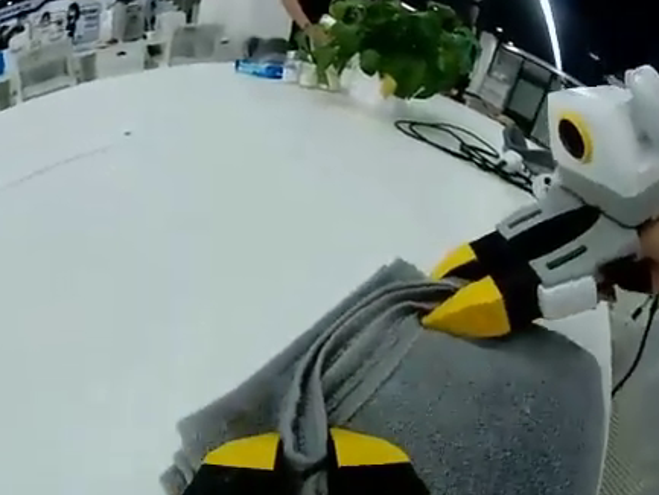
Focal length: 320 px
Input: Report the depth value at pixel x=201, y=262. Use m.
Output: 0.20 m
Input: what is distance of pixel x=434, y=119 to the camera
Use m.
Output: 0.80 m
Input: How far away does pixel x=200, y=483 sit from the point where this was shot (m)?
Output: 0.06 m
